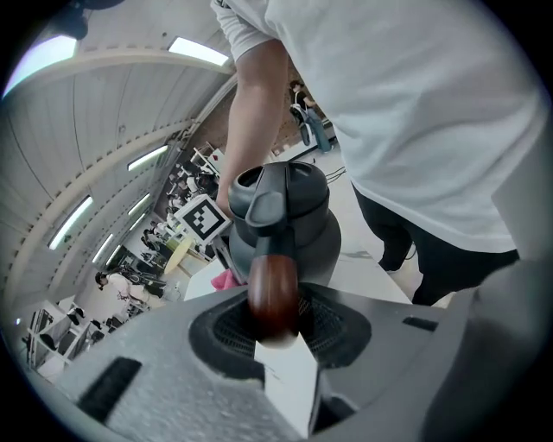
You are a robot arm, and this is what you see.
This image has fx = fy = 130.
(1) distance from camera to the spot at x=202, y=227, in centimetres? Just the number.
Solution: 19.9
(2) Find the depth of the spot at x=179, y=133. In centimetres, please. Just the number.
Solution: 295.9
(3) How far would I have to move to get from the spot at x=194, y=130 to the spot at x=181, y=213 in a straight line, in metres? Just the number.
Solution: 4.662
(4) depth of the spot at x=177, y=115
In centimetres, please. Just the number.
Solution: 230.2
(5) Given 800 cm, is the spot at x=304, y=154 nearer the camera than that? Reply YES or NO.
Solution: YES
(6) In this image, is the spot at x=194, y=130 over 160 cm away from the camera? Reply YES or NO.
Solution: YES
